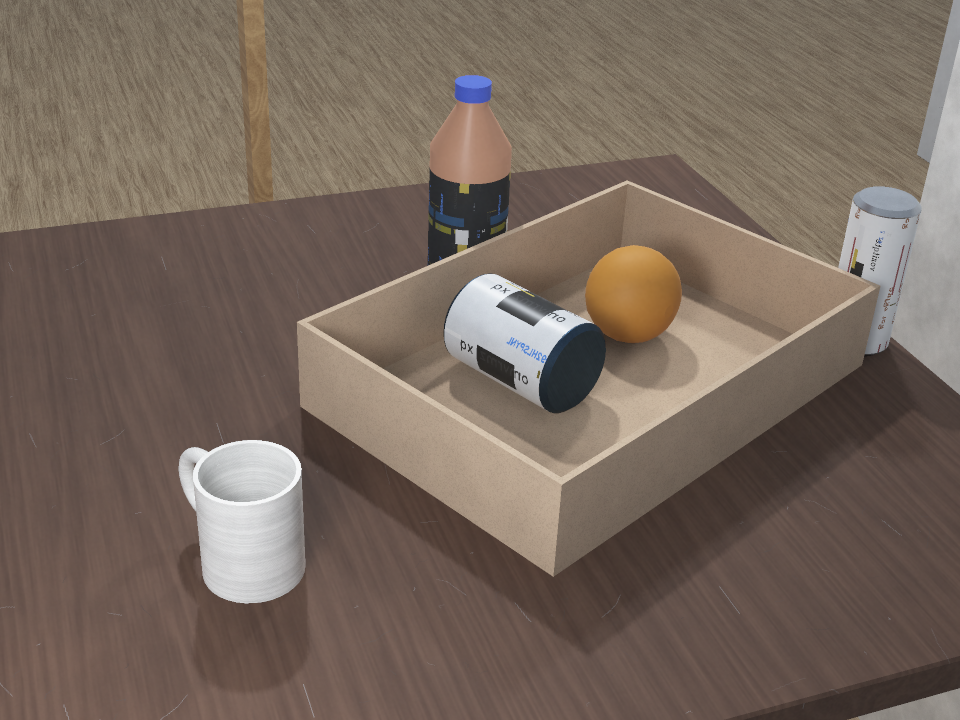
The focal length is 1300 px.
**I'd like the distance from the camera to the can located at (881, 251). Answer in mm. Roughly is fine.**
About 1026 millimeters

**Estimate how far from the lens the mug located at (247, 533) is. Answer in mm. Roughly is fine.**
About 777 millimeters

**what is distance of pixel (611, 77) to the camera
Answer in mm. Roughly is fine.**
About 4165 millimeters

**Given pixel (243, 456) and the bottle located at (468, 174), return the one farther from the camera.**
The bottle located at (468, 174)

